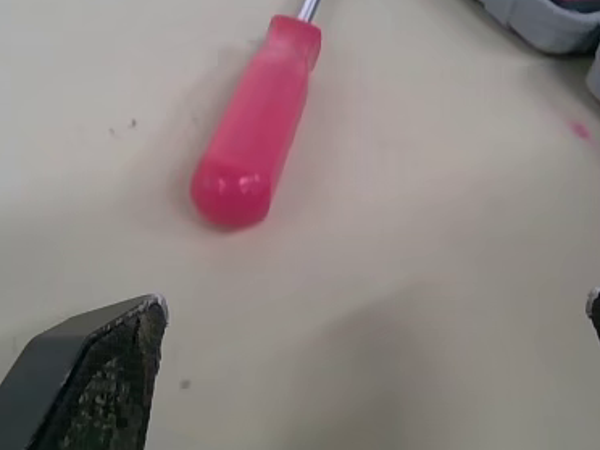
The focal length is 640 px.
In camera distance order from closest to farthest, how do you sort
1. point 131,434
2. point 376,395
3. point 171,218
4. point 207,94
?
point 131,434 → point 376,395 → point 171,218 → point 207,94

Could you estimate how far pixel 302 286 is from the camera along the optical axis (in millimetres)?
153

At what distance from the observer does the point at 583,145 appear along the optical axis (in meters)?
0.22

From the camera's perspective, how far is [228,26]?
21.8 cm

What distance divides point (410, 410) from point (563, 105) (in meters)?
0.15

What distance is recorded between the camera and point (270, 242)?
160 millimetres

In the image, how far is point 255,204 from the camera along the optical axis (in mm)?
153

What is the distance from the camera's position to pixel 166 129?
0.584 feet

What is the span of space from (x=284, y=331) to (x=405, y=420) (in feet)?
0.11

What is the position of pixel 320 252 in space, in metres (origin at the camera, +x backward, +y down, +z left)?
(-0.161, 0.007, -0.005)

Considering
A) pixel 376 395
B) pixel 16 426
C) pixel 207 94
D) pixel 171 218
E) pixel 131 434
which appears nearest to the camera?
pixel 16 426

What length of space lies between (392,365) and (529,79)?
14.7 centimetres

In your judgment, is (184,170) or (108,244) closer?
(108,244)

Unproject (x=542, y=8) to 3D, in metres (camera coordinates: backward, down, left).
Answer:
(-0.239, -0.082, -0.093)

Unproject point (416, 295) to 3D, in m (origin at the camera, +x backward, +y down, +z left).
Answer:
(-0.157, 0.018, -0.030)

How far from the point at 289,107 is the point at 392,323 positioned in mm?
69

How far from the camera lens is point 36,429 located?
61mm

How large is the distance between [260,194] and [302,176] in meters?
0.03

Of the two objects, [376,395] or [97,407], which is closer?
[97,407]

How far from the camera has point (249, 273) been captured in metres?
0.15

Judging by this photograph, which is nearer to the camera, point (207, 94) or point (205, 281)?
point (205, 281)

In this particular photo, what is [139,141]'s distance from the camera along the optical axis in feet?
0.57
